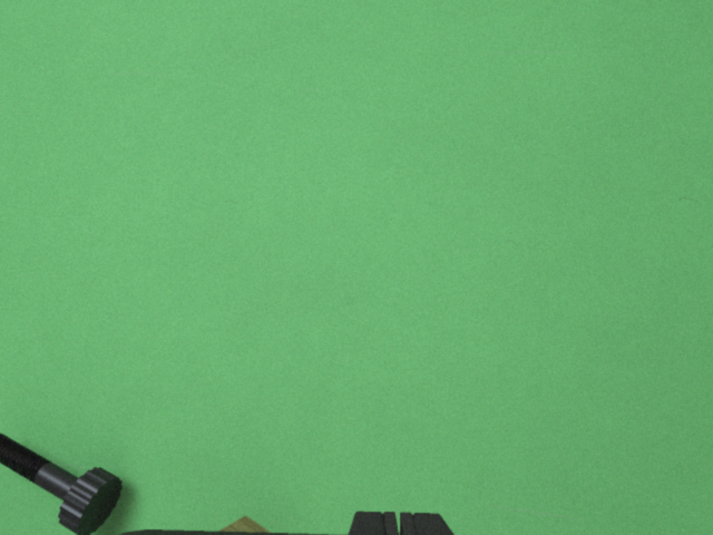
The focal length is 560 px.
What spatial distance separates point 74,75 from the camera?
0.918ft

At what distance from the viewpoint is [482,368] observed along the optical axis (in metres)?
0.218

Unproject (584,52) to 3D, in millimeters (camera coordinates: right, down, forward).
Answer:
(97, -91, 243)

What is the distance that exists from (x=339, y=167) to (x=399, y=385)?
97mm

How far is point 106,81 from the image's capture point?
276 millimetres

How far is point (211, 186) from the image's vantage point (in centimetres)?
25.3

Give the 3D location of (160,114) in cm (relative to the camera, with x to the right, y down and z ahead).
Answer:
(-9.5, -7.5, 26.7)

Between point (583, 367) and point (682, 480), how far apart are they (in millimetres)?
49

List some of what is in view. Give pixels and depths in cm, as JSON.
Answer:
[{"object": "bolt", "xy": [77, 494], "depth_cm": 20.6}]

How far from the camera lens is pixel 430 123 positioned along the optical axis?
0.245m

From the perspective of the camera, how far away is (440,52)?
252 millimetres

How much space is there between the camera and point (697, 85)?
0.232m

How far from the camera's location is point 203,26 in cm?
27.5

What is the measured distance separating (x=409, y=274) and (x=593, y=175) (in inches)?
3.30

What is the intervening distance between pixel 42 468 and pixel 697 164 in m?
0.286
